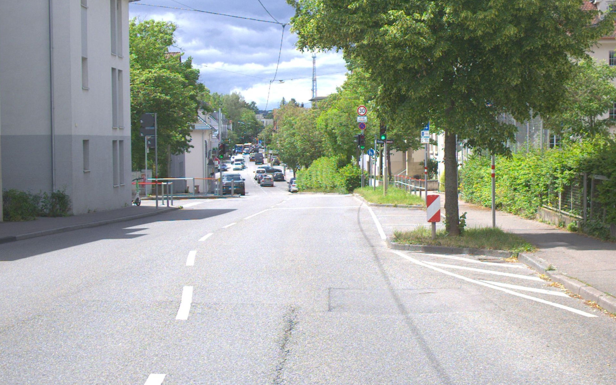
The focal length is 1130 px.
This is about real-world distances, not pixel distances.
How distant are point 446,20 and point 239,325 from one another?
34.7 feet

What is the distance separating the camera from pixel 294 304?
41.6 ft

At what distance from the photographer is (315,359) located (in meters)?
9.08

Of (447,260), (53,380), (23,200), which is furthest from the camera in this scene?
(23,200)

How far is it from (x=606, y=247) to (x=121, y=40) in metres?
28.2

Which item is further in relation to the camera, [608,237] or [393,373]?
[608,237]

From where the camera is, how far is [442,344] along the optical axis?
32.8 feet

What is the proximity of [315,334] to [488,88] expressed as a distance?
11798mm

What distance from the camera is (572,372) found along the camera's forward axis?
341 inches

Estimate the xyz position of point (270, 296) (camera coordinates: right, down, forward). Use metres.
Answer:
(-0.45, 1.23, 13.36)

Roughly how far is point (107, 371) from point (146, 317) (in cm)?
291

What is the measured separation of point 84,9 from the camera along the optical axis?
124 ft

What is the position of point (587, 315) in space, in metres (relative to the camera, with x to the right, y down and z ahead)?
(2.92, 1.28, 11.78)

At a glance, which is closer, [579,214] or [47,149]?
[579,214]

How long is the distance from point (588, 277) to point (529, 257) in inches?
146

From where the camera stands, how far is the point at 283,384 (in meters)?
8.15

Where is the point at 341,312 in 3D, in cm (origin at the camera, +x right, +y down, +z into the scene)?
(36, 130, 1228)

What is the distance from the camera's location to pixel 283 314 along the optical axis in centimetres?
1203

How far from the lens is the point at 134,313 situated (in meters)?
11.9

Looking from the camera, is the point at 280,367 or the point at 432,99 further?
the point at 432,99

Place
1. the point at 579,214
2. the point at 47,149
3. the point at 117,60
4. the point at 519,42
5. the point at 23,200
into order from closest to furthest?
1. the point at 519,42
2. the point at 579,214
3. the point at 23,200
4. the point at 47,149
5. the point at 117,60

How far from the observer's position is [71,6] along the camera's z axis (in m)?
37.4

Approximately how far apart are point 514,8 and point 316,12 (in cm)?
433
